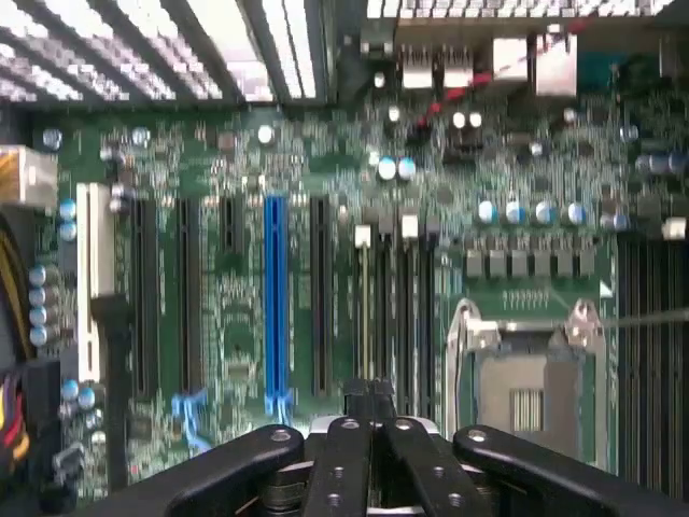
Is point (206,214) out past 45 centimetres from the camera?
Nope.
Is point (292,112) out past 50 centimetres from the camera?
Nope.
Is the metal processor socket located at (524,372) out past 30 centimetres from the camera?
Nope.
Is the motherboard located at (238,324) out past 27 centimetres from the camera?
Nope.
